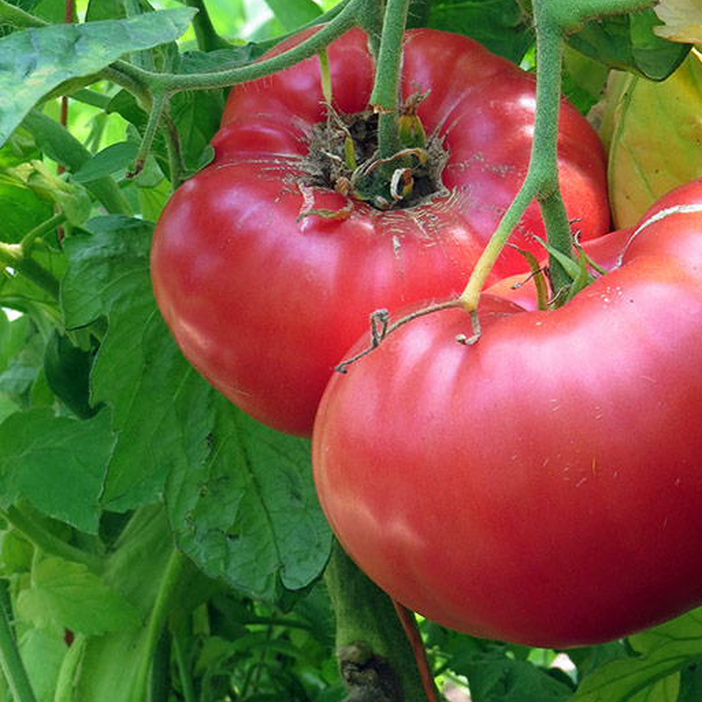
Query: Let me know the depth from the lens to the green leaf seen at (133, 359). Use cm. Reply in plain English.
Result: About 45.4 cm from the camera.
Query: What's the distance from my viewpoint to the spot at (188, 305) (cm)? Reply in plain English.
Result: Its depth is about 39.1 cm.
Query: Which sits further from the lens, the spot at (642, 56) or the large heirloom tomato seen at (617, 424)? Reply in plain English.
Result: The more distant is the spot at (642, 56).
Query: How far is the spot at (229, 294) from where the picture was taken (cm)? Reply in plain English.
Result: The spot at (229, 294) sits about 38.4 cm away.
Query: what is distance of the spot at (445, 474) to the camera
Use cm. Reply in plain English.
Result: Depth: 32.9 cm.
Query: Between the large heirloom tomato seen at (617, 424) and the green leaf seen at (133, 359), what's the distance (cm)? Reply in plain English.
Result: roughly 17.4 cm
